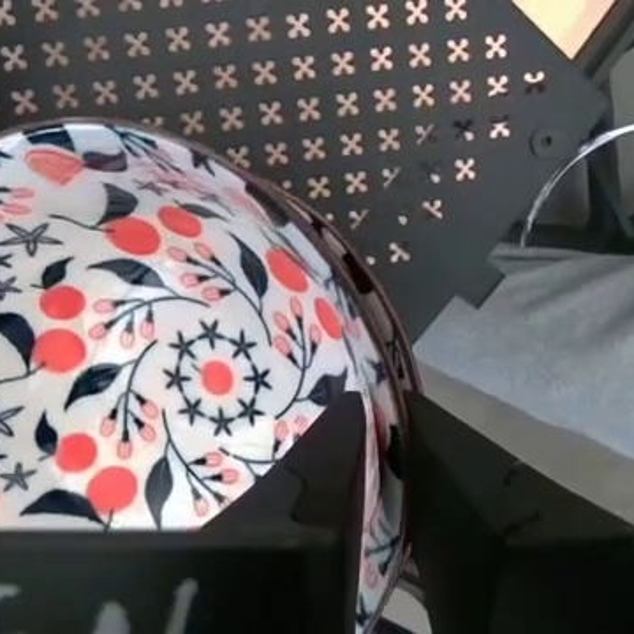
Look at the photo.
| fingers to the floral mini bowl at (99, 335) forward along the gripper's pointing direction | 3.1 cm. |
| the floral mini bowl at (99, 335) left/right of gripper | Left. |
